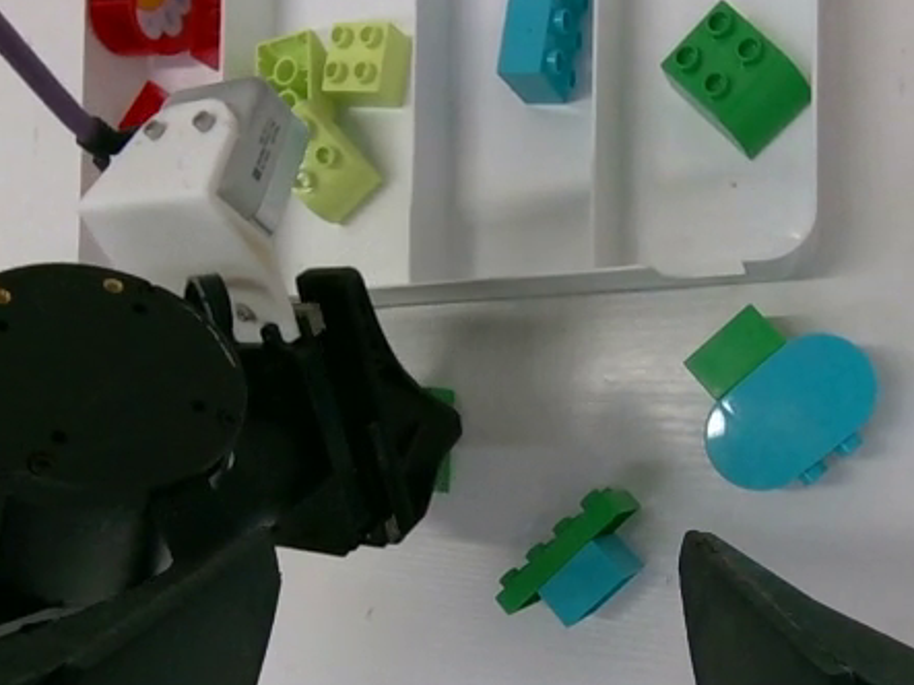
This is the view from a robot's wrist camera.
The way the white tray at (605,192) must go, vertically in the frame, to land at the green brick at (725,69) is up.
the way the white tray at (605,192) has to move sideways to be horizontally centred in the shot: left.
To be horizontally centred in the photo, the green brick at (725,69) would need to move left.
